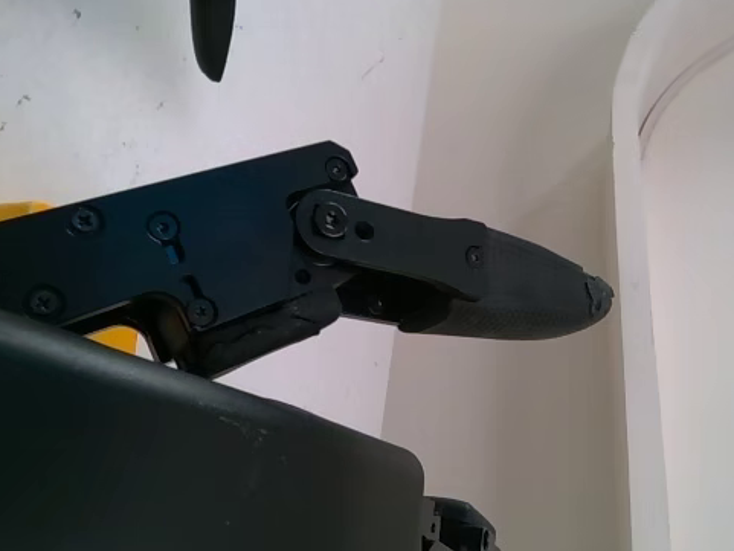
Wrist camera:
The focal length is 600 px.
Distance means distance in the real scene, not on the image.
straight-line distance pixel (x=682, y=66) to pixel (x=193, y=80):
33 in
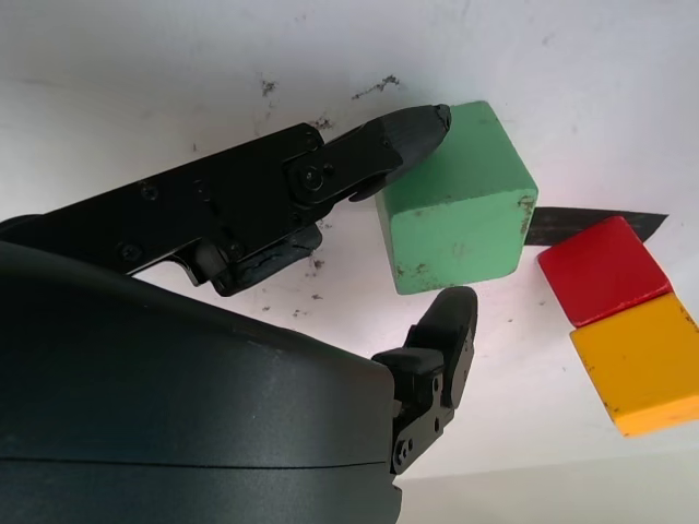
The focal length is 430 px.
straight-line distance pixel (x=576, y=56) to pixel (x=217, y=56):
5 in
